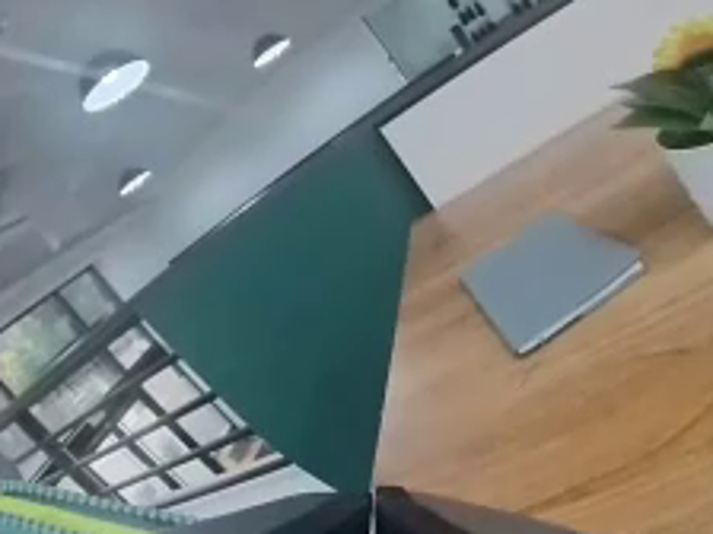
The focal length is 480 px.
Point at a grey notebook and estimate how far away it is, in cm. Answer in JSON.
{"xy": [552, 271], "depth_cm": 50.0}
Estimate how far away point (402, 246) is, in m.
1.06
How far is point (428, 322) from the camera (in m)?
0.61
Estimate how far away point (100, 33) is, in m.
3.57
